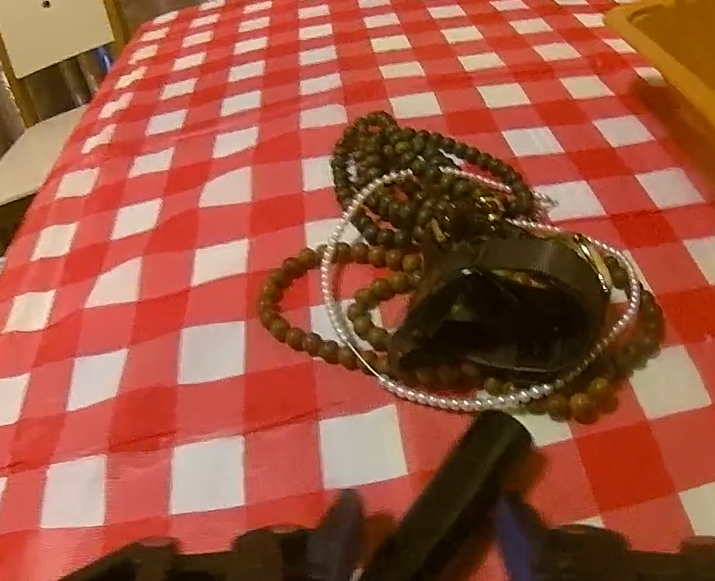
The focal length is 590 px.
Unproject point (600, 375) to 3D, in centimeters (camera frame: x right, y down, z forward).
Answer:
(7.9, 2.7, 18.0)

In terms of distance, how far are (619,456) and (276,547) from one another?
0.399ft

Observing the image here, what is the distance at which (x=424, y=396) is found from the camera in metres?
0.189

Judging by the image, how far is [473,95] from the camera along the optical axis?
338 millimetres

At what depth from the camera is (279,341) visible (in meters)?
0.224

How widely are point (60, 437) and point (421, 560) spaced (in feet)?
0.505

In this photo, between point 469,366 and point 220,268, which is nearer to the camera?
point 469,366

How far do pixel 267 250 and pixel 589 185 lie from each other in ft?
0.505

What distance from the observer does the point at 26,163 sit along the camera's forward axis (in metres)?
1.222

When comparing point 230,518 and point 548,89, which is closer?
point 230,518

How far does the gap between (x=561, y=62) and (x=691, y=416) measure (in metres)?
0.272

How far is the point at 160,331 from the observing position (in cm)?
24.0

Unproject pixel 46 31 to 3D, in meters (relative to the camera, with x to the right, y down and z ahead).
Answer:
(-0.798, -0.667, 1.234)

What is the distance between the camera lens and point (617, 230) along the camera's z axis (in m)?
0.239

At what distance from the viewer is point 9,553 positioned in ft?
0.578

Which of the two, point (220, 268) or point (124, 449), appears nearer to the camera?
point (124, 449)

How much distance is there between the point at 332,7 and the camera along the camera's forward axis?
49.4cm

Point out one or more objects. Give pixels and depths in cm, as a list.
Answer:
- black watch [472,286]: 17.1 cm
- tray [709,10]: 27.0 cm
- white chair [46,2]: 118.1 cm
- black tube [448,523]: 14.5 cm
